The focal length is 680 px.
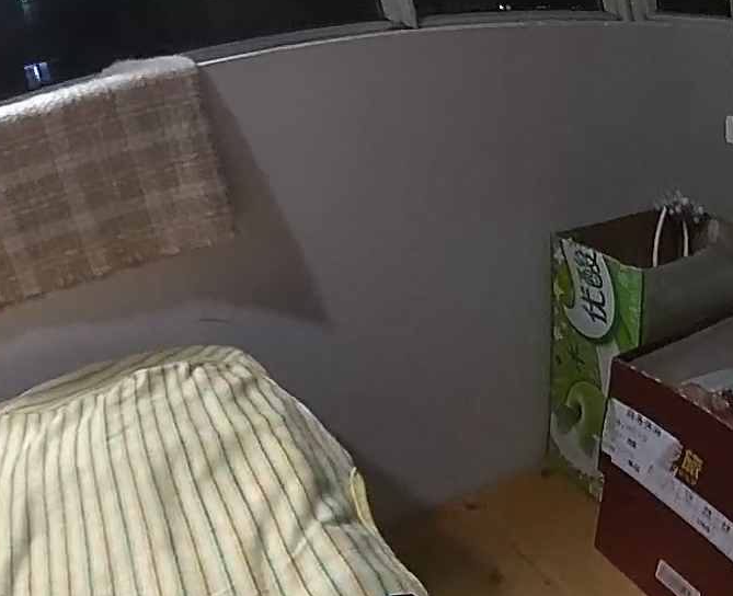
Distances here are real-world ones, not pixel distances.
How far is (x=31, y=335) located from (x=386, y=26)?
1104 millimetres

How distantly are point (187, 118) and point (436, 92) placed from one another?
19.6 centimetres

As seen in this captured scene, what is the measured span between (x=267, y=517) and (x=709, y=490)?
0.326 meters

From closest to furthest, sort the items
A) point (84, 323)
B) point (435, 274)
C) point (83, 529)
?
point (83, 529) < point (84, 323) < point (435, 274)

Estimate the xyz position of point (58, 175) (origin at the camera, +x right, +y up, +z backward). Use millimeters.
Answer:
(-186, 82, -387)

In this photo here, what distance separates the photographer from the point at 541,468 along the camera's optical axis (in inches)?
27.22

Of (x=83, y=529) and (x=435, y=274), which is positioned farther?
(x=435, y=274)

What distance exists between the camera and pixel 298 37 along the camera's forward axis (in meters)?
1.245

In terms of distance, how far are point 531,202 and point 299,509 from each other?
1.294 feet

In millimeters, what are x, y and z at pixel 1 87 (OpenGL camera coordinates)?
(-587, 388, -996)

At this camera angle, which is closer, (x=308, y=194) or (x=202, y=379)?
(x=202, y=379)

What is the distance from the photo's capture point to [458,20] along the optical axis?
1.373 m

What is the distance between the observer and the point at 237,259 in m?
0.472

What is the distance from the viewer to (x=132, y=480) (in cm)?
29.6

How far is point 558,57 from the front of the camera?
55.0 centimetres

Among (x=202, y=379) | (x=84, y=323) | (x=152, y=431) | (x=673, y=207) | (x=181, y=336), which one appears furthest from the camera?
(x=673, y=207)

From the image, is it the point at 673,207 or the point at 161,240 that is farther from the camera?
the point at 673,207

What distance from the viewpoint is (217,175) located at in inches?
17.02

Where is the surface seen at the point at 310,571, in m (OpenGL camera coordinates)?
(-0.018, -0.103, -0.241)

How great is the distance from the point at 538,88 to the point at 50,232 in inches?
16.02

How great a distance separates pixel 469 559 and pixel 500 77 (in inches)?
16.12

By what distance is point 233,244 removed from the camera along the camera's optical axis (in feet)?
1.533

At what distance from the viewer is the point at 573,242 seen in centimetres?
57.8
